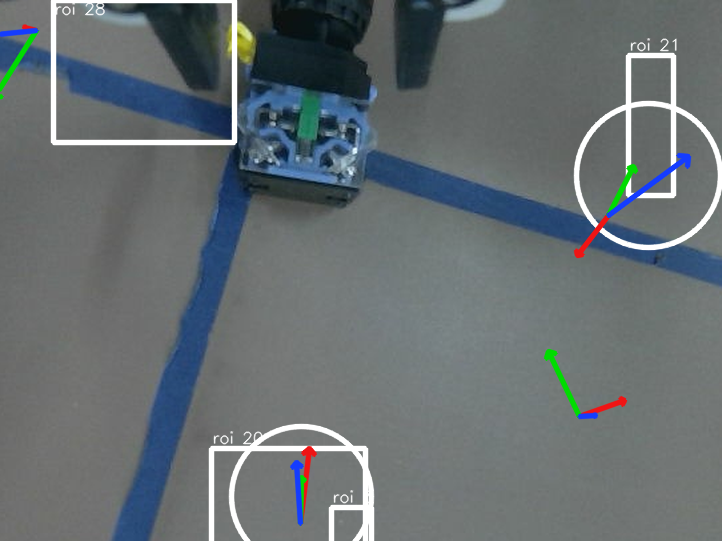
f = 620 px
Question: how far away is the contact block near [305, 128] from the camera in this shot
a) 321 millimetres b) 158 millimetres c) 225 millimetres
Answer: b

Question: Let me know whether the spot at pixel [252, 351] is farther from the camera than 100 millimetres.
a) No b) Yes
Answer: b

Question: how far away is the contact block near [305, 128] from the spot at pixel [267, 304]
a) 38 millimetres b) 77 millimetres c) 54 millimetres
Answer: c

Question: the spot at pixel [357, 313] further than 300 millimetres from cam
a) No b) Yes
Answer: a

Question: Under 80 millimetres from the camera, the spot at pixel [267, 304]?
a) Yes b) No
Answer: b

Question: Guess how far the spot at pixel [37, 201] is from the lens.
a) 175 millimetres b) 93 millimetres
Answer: a

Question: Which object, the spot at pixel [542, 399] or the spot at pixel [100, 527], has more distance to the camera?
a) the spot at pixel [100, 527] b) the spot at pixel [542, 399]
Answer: b

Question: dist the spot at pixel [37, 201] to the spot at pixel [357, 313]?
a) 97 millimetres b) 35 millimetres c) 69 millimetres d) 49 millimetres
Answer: a

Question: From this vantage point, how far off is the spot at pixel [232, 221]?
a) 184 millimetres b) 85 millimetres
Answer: a

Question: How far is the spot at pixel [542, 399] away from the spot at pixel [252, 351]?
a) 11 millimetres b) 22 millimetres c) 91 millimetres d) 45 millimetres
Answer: c

